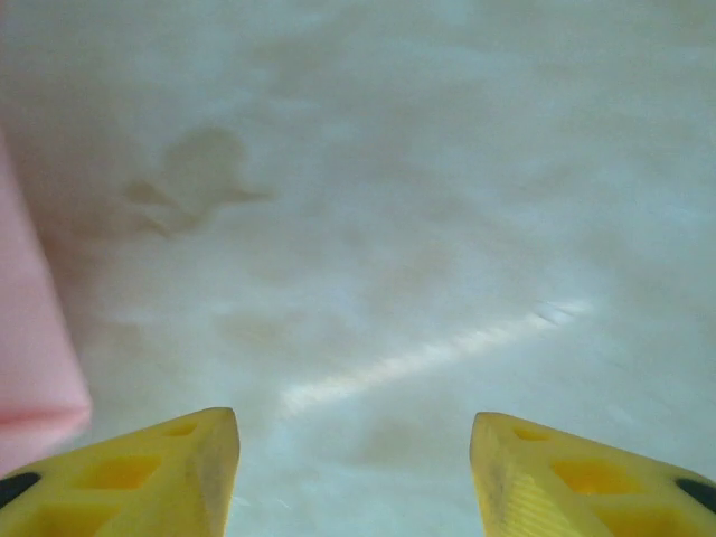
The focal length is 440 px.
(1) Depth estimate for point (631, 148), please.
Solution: Maybe 14 cm.
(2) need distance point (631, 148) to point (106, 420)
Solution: I'd say 20 cm.
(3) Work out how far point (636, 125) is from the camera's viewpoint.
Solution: Point (636, 125) sits about 14 cm away.
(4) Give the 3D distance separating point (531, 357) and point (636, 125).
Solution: Straight line: 8 cm.
